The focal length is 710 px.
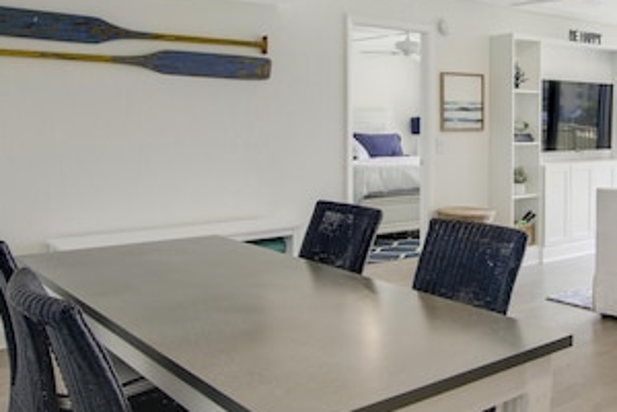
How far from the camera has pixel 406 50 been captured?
26.4ft

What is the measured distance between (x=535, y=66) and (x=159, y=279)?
16.6 feet

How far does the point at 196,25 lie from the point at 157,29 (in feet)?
0.89

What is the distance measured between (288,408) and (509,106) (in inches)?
215

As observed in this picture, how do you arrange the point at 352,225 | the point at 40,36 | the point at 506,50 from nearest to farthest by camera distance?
1. the point at 352,225
2. the point at 40,36
3. the point at 506,50

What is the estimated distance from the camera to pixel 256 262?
2816 millimetres

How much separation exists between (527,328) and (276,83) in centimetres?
371

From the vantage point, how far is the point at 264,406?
1.39m

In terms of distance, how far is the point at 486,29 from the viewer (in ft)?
21.1

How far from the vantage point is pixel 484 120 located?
650 cm

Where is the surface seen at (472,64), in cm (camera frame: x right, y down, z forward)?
(152, -131, 635)

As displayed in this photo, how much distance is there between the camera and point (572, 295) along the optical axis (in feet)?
17.2

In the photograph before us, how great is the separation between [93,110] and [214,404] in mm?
3439

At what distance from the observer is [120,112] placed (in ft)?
15.5

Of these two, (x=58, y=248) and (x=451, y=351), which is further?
(x=58, y=248)

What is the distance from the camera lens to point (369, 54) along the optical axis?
9508 millimetres

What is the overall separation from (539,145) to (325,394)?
5617 mm

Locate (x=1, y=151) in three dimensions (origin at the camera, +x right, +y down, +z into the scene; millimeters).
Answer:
(-1737, -334, 4406)

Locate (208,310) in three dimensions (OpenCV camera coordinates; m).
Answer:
(-0.27, 0.29, 2.12)

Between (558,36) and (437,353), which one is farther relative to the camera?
(558,36)

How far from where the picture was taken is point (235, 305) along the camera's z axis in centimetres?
216

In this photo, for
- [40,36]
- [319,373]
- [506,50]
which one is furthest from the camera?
[506,50]

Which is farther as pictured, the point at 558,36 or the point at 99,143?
the point at 558,36
